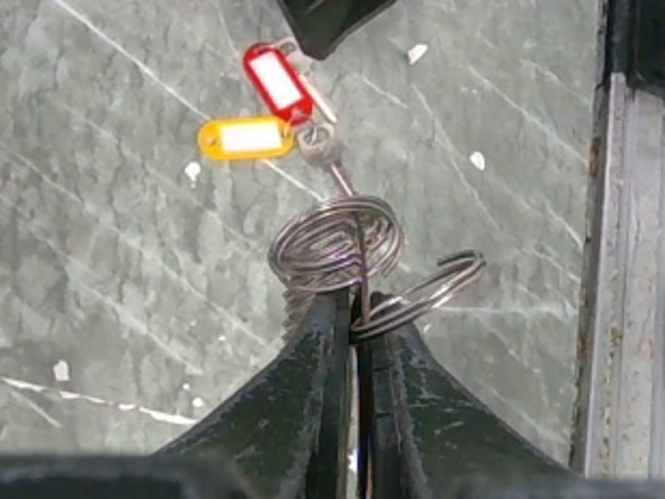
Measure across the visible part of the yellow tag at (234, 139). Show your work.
Physical size: about 4.6 cm
Opposite edges: (198, 141), (291, 136)
Size in the image = sqrt((291 - 198)^2 + (141 - 136)^2) = 93 px
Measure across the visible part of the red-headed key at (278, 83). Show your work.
Physical size: about 4.7 cm
Opposite edges: (253, 45), (303, 120)
Size in the image = sqrt((303 - 253)^2 + (120 - 45)^2) = 90 px
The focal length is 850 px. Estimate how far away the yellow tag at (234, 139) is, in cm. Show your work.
Depth = focal length * physical size / size in the image = 850 * 4.6 / 93 = 42.0 cm
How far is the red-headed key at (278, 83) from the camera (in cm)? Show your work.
Depth = focal length * physical size / size in the image = 850 * 4.7 / 90 = 44.4 cm
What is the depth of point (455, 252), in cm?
44.8
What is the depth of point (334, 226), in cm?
15.2
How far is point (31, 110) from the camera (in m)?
0.391
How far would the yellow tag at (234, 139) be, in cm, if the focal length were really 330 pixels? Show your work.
Depth = focal length * physical size / size in the image = 330 * 4.6 / 93 = 16.3 cm
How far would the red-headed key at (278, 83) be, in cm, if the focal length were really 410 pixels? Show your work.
Depth = focal length * physical size / size in the image = 410 * 4.7 / 90 = 21.4 cm
